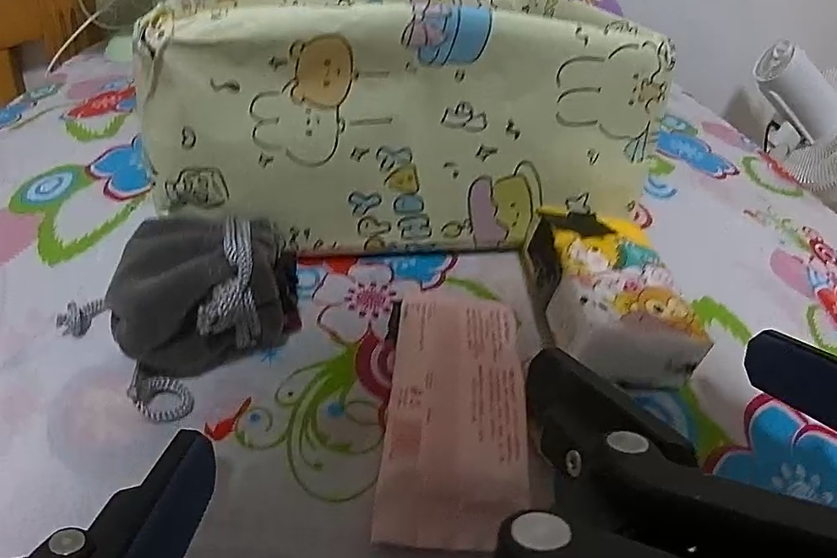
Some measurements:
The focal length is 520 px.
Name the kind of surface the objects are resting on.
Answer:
A white cloth with a colourful floral print
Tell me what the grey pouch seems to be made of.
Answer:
Soft, velvety fabric
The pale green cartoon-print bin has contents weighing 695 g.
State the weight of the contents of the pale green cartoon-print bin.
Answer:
The contents of the bin weigh 695 g.
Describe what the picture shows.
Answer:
Black gripper fingers reach towards a grey drawstring pouch, a pink packet and a yellow and white cartoon pack, with a pale green cartoon-print bin behind them on a floral cloth.
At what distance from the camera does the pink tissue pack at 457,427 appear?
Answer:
Roughly 13.7 centimetres.
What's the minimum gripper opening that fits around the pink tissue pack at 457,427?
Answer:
4.0 centimetres wide.
